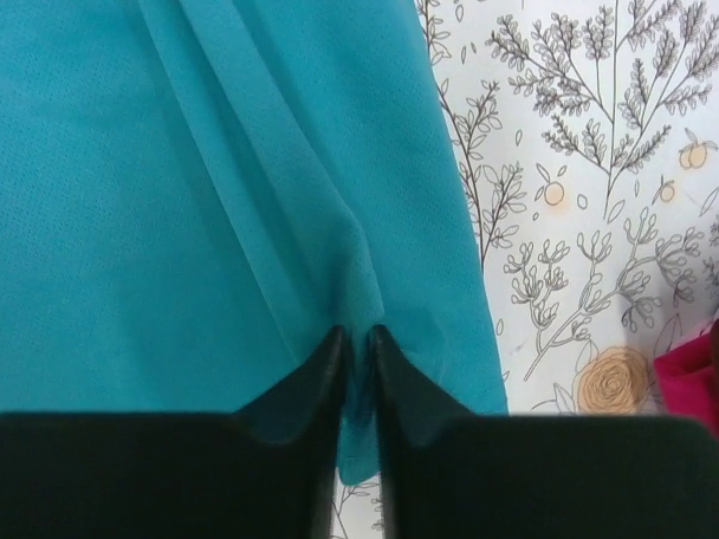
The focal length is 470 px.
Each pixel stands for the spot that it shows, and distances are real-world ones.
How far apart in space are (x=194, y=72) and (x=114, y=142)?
0.034 metres

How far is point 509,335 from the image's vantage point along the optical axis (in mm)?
196

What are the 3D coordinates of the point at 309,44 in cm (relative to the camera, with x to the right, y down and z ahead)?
(-1.6, -7.1, 14.7)

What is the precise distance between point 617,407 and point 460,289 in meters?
0.114

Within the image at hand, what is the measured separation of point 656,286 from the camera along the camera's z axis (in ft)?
0.676

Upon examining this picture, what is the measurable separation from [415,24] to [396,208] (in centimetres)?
6.0

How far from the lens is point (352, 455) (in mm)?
150

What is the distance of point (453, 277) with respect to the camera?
16.4 cm

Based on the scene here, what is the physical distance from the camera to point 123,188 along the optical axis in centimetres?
15.1

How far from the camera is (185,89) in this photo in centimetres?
14.4

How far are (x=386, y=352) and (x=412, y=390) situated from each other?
2.7cm

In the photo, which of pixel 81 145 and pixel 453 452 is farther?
pixel 81 145

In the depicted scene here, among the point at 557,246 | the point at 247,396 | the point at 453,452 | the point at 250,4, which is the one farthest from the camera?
the point at 557,246

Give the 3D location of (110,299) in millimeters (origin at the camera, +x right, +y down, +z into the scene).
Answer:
(-84, 10, 156)

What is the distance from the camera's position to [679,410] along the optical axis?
190 millimetres

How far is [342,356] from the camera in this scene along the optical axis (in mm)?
128

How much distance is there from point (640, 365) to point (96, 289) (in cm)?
23.0

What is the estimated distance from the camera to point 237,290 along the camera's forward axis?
16.1cm

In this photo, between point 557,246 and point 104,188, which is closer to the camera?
point 104,188

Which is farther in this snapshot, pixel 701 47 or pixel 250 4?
pixel 701 47

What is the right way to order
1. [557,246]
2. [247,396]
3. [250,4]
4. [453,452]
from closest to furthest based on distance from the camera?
[453,452] → [250,4] → [247,396] → [557,246]

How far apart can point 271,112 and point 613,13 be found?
138mm

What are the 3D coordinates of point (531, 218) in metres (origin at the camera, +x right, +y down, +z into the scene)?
(0.070, -0.021, 0.187)
